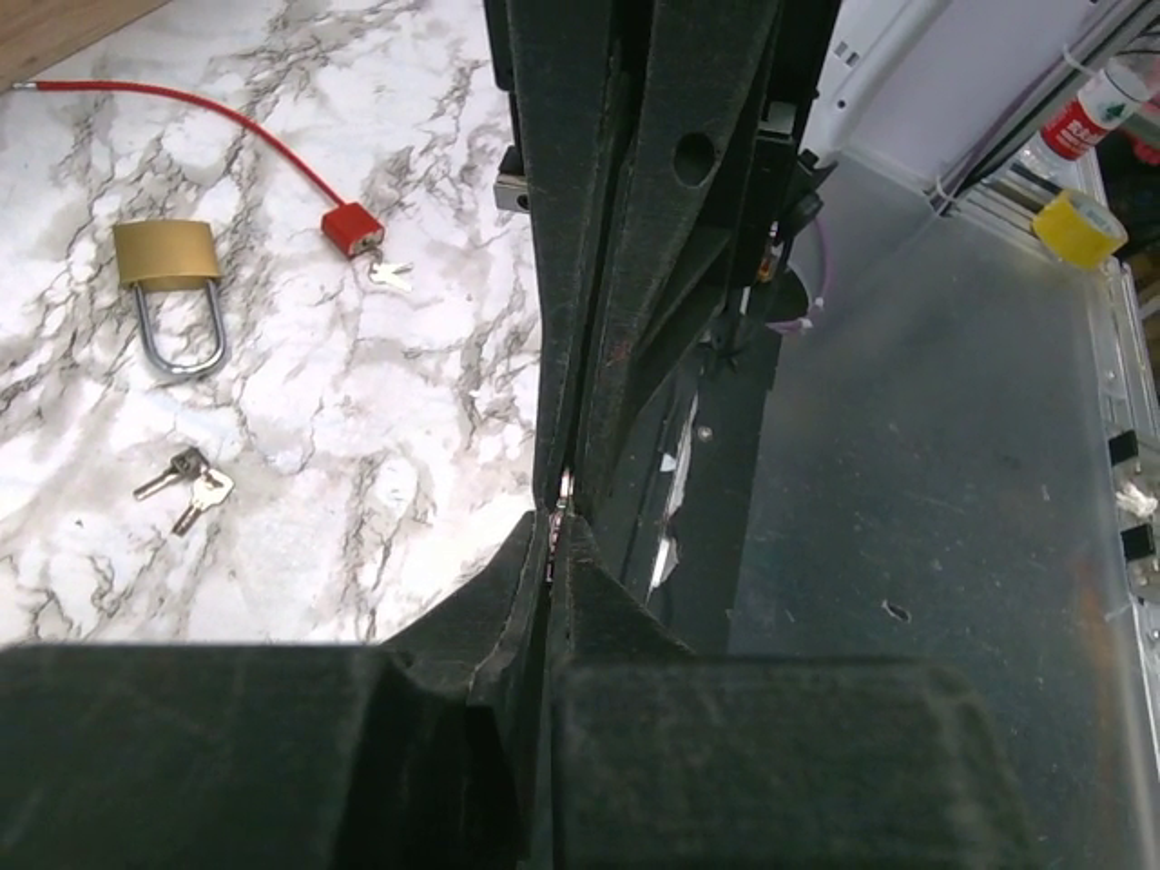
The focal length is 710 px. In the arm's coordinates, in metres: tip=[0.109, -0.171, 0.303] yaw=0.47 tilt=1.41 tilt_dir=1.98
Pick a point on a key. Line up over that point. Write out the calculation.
Key: pixel (211, 488)
Where the gripper would land: (405, 731)
Error right in the picture ≈ -0.126 m
Error up in the picture ≈ 0.126 m
Picture right, in the arm's axes = (cos(yaw), sin(yaw)) = (cos(0.47), sin(0.47)) = (0.892, 0.453)
Picture up, in the arm's axes = (-sin(yaw), cos(yaw)) = (-0.453, 0.892)
Move = error right × picture right + error up × picture up = -0.126 × (0.892, 0.453) + 0.126 × (-0.453, 0.892) = (-0.169, 0.055) m
Target = tip + move = (0.109, -0.171) + (-0.169, 0.055) = (-0.060, -0.116) m
Distance to move = √((-0.169)² + 0.055²) = 0.178 m
Lined up already (within 0.02 m)? 0.178 ≥ 0.02, so no
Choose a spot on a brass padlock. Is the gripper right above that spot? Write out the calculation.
Brass padlock: pixel (164, 254)
Where the gripper would land: (405, 731)
Error right in the picture ≈ -0.187 m
Error up in the picture ≈ 0.272 m
Picture right, in the arm's axes = (cos(yaw), sin(yaw)) = (cos(0.47), sin(0.47)) = (0.892, 0.453)
Picture up, in the arm's axes = (-sin(yaw), cos(yaw)) = (-0.453, 0.892)
Move = error right × picture right + error up × picture up = -0.187 × (0.892, 0.453) + 0.272 × (-0.453, 0.892) = (-0.290, 0.158) m
Target = tip + move = (0.109, -0.171) + (-0.290, 0.158) = (-0.181, -0.013) m
Distance to move = √((-0.290)² + 0.158²) = 0.330 m
Lined up (within 0.02 m)? 0.330 ≥ 0.02, so no
